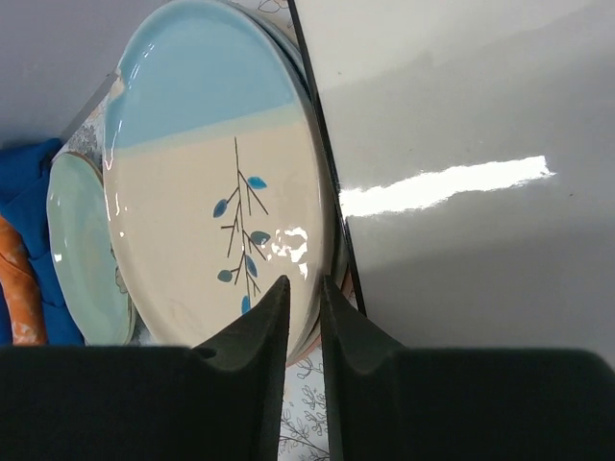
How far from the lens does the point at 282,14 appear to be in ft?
0.610

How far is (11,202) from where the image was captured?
0.417 m

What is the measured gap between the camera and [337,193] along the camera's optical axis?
0.130m

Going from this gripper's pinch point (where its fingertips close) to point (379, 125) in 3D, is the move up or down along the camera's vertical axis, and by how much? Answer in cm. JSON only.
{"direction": "up", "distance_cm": 5.2}

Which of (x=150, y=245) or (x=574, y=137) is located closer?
(x=574, y=137)

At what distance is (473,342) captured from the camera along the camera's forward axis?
109mm

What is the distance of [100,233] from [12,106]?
15.2cm

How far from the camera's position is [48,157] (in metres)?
0.443

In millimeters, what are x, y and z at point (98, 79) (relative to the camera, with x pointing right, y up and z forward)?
(-193, 144, 345)

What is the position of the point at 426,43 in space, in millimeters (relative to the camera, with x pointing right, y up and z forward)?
(32, 52, 101)

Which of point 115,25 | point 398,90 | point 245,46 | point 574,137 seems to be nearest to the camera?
point 574,137

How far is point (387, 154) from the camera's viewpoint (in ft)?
0.375

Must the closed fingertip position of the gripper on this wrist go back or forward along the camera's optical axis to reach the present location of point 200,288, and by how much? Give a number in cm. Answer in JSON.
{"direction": "forward", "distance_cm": 7.4}

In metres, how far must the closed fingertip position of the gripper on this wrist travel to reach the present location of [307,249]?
0.017

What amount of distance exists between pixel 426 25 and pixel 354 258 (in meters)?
0.073

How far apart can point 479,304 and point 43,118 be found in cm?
47.1

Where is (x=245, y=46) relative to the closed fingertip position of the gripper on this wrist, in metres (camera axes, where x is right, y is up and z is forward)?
(-0.026, 0.103, 0.017)

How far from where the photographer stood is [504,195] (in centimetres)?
9.7

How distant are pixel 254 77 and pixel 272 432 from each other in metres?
0.142

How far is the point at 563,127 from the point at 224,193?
14.8 cm

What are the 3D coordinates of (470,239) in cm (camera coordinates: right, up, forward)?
(4.5, -0.1, 10.4)

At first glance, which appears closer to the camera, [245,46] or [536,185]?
[536,185]

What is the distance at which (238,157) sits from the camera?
18.2 cm

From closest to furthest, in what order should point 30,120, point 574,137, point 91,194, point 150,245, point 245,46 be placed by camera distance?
point 574,137 → point 245,46 → point 150,245 → point 91,194 → point 30,120

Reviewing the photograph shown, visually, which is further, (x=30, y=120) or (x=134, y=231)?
(x=30, y=120)

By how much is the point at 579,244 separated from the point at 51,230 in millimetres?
480

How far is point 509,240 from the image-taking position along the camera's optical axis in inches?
3.86
